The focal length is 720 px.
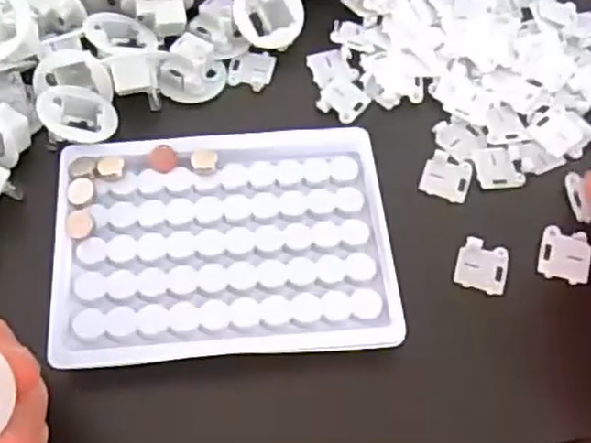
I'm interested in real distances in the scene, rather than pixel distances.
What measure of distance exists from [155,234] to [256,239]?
40mm

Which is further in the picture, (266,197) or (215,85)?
(215,85)

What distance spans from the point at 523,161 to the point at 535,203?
2.1 centimetres

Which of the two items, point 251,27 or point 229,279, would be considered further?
point 251,27

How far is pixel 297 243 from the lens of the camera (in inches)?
11.30

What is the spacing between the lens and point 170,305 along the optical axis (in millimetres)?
271

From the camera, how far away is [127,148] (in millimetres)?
301

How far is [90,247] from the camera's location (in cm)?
28.2

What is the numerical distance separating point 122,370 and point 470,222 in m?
0.154

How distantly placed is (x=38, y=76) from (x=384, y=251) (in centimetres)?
16.6

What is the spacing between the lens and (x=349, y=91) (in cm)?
33.2

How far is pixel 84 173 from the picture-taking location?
29.2 cm

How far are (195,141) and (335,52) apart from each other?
8.9 cm

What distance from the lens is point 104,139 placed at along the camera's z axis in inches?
11.88

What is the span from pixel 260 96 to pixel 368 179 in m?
0.070

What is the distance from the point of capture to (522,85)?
33.5cm

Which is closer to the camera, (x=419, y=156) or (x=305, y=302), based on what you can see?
(x=305, y=302)

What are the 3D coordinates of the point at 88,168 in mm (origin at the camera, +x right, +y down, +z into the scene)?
(-85, -22, 294)

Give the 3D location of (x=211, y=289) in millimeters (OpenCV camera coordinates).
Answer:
(-32, 26, 275)

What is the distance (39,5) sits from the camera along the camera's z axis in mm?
313

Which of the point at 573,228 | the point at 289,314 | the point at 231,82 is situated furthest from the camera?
the point at 231,82

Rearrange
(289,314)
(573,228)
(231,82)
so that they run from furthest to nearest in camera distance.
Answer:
(231,82) → (573,228) → (289,314)

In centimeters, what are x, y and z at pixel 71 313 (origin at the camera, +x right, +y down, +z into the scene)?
(-8.4, 3.5, 26.8)
